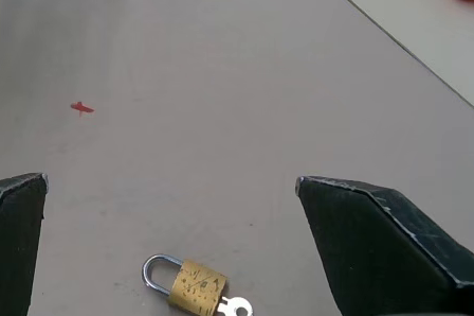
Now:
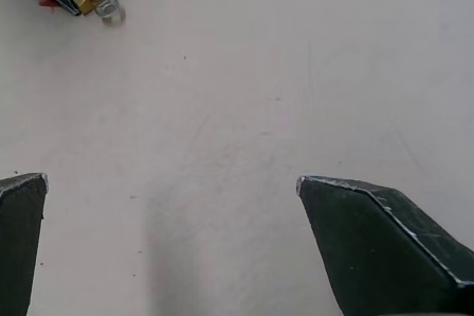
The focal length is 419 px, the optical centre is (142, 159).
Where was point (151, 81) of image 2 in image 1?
[124, 180]
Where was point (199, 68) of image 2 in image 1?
[166, 178]
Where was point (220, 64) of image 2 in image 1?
[184, 179]
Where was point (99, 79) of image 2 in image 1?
[82, 168]
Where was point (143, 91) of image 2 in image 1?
[115, 187]
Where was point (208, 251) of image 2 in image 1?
out of view
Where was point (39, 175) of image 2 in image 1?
on the gripper
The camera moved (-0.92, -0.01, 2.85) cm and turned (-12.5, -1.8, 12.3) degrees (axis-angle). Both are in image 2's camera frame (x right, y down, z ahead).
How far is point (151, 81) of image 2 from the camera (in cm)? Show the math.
In image 1: (124, 180)
Lens distortion: small
With the camera's turn undone = (124, 180) rotated by (12.5, 1.8, -12.3) degrees = (132, 91)
Shift in x = 132 - 151 = -19 px
Pixels from centre = 132 - 142 = -10 px
Depth = (focal length * move right - pixels from centre * move ahead) / shift = (419 * (-0.92) - (-10) * 2.85) / (-19) = (-385.48 - (-28.5)) / (-19) = -356.98 / (-19) = 18.8 cm
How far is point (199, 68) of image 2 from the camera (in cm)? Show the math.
In image 1: (166, 178)
Lens distortion: small
With the camera's turn undone = (166, 178) rotated by (12.5, 1.8, -12.3) degrees = (173, 79)
Shift in x = 173 - 199 = -26 px
Pixels from centre = 173 - 142 = 31 px
Depth = (focal length * move right - pixels from centre * move ahead) / shift = (419 * (-0.92) - 31 * 2.85) / (-26) = (-385.48 - 88.35) / (-26) = -473.83 / (-26) = 18.2 cm
